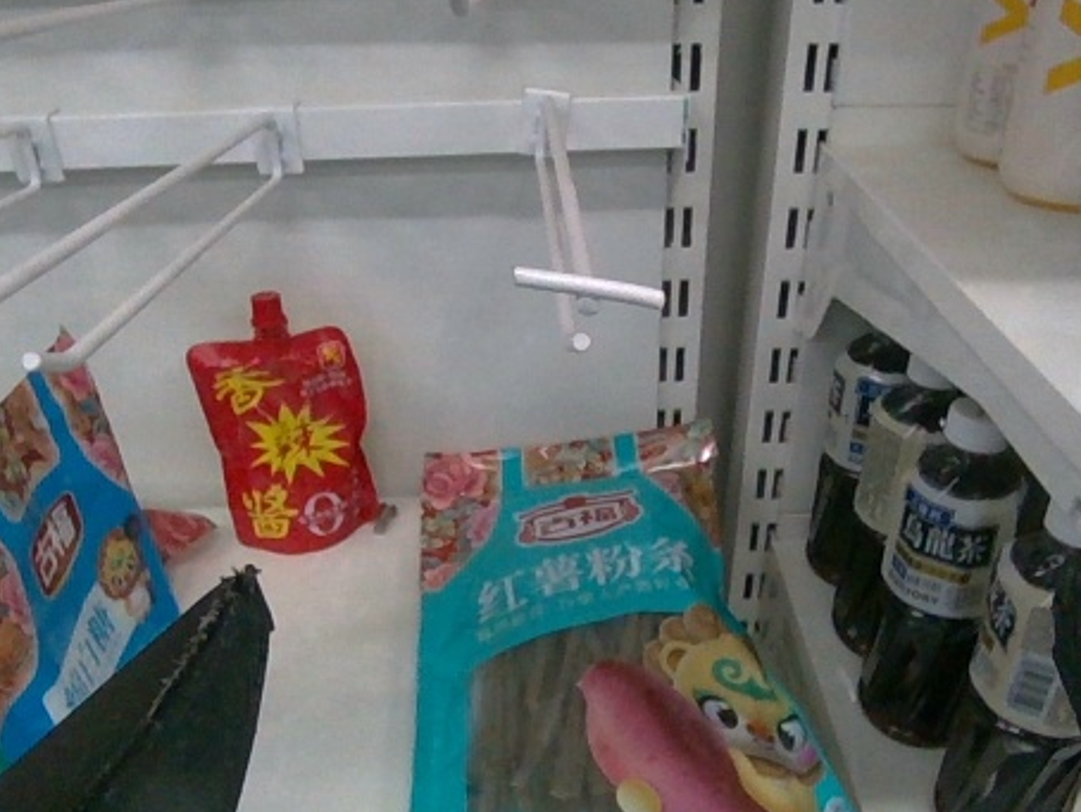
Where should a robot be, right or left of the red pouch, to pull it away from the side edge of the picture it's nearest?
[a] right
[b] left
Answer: a
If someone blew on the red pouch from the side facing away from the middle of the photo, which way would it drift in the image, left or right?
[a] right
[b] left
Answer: a
